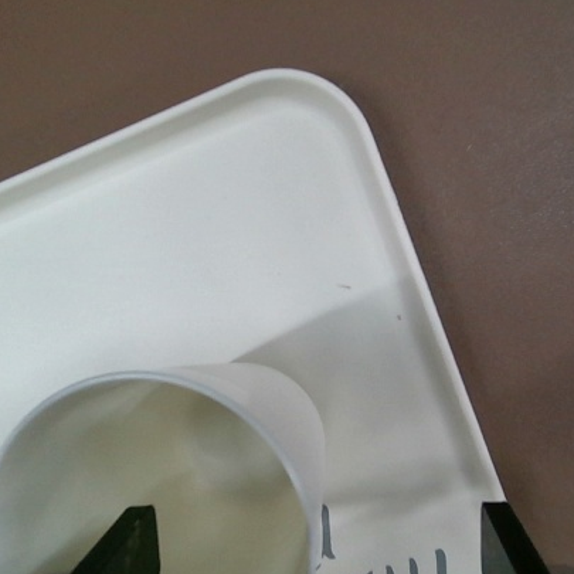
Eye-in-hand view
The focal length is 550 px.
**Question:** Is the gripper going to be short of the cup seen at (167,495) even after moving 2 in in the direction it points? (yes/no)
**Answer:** No

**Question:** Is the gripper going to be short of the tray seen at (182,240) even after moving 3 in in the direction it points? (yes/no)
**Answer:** No

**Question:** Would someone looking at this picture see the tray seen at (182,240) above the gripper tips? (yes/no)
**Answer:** Yes

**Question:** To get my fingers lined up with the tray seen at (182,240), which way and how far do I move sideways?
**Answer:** 5.2 cm left

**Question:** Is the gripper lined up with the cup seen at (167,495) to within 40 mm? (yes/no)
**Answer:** No

